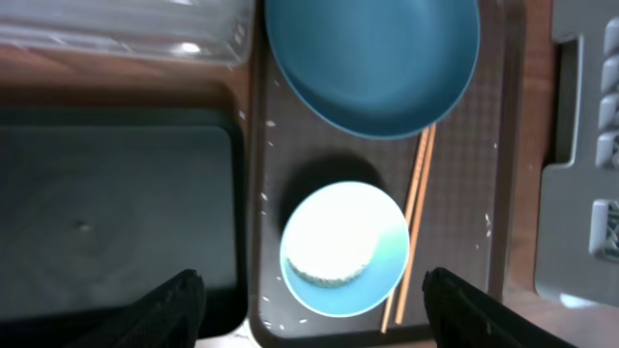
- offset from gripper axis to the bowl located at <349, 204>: Right: 3.7 cm, down: 8.8 cm.
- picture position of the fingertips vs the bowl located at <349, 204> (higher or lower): Lower.
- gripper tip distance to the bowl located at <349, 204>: 21.4 cm.
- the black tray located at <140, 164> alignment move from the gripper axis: Left: 14.7 cm, down: 3.8 cm.
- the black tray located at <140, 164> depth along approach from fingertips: 17.4 cm.
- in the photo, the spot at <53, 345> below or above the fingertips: Below.
